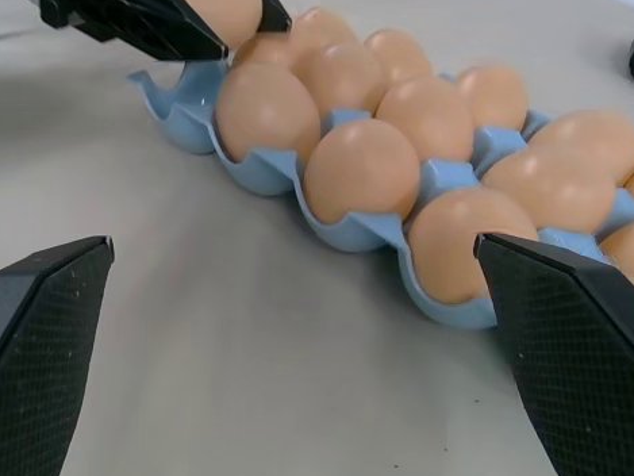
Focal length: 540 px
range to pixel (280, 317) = 0.186 meters
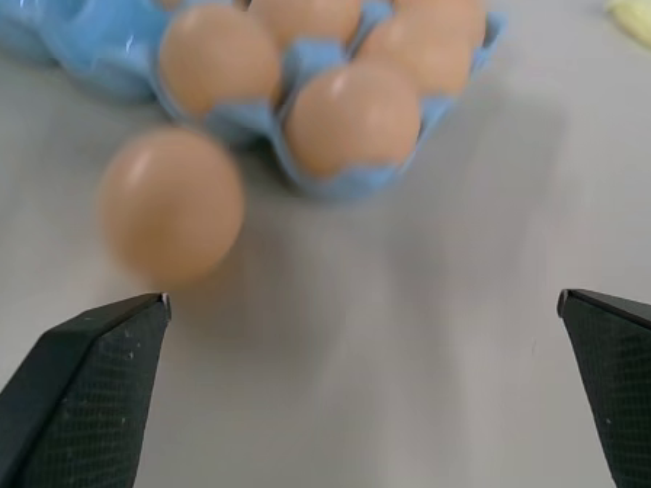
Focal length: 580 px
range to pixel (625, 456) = 0.080 meters
